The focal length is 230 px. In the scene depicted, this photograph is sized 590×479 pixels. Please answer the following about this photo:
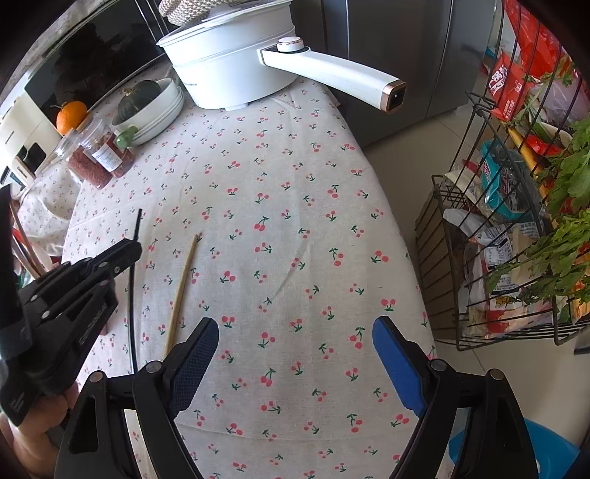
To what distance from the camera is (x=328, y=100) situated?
0.303 m

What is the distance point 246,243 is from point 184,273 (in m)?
0.078

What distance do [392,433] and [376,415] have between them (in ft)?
0.088

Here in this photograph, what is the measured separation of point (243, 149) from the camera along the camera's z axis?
0.934ft

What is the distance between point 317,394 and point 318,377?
15 millimetres

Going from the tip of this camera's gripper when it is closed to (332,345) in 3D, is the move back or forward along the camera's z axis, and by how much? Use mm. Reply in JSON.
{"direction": "forward", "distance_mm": 56}

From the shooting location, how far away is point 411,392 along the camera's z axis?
0.066 meters

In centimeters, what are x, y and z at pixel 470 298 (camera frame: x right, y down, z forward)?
(23.6, 5.3, 24.0)

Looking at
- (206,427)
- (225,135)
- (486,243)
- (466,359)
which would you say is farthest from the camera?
(466,359)

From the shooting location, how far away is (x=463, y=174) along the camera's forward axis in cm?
27.1

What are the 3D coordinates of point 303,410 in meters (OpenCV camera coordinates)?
(0.006, 0.131, 0.166)

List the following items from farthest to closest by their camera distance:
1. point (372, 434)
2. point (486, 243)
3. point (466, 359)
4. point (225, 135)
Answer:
1. point (466, 359)
2. point (225, 135)
3. point (486, 243)
4. point (372, 434)

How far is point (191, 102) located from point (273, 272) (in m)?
0.426

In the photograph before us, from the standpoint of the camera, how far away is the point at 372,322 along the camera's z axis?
18.6 cm

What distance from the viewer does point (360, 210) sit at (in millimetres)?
226

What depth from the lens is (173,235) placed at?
0.830ft

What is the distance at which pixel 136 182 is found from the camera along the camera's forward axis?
0.992 feet

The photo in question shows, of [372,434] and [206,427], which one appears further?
[206,427]

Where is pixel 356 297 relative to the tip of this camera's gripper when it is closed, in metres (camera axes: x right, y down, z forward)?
(0.052, -0.002, 0.067)

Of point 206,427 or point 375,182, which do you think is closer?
point 206,427

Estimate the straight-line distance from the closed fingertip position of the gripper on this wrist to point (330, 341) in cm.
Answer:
7.3

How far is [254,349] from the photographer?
0.194 meters

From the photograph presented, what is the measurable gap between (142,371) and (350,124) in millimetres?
611

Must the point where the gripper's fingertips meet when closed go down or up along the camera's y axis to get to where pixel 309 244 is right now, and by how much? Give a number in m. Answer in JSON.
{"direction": "up", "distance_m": 0.051}

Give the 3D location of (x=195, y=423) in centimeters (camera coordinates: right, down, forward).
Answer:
(-10.3, 16.8, 17.0)

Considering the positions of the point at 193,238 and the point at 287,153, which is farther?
the point at 287,153

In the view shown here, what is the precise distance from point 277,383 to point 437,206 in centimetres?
37.4
